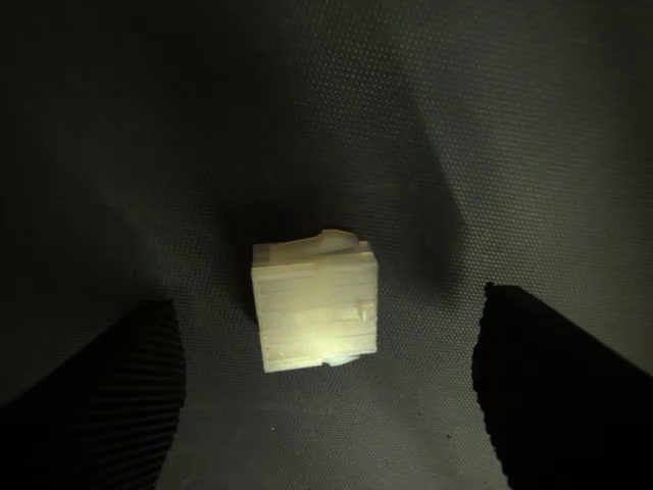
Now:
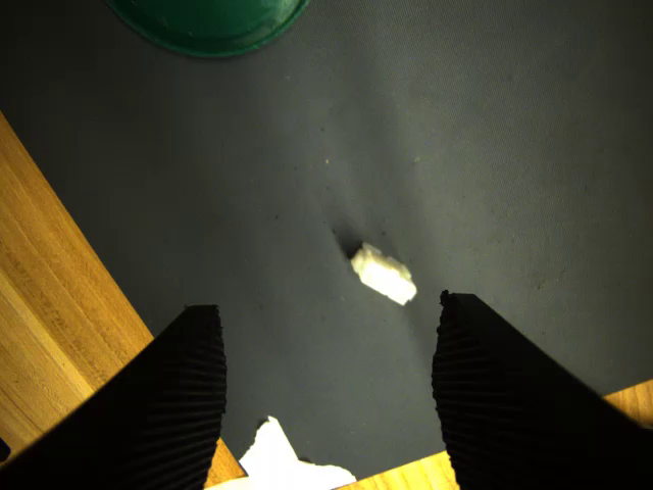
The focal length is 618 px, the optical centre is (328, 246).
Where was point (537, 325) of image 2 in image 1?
out of view
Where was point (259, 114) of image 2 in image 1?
out of view
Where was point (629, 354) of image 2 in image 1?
out of view
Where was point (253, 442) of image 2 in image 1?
out of view
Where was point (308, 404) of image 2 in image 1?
out of view
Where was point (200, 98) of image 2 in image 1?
out of view
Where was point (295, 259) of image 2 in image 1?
out of view
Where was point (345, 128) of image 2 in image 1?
out of view
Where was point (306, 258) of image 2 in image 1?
out of view
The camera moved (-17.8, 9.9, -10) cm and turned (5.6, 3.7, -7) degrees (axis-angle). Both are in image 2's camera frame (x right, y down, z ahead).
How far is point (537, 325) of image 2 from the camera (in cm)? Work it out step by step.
Same point in image 1: out of view, so can't triangulate
Depth by eye: about 32.2 cm
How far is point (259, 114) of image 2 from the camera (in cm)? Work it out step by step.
Same point in image 1: out of view, so can't triangulate
Depth by eye: about 26.9 cm
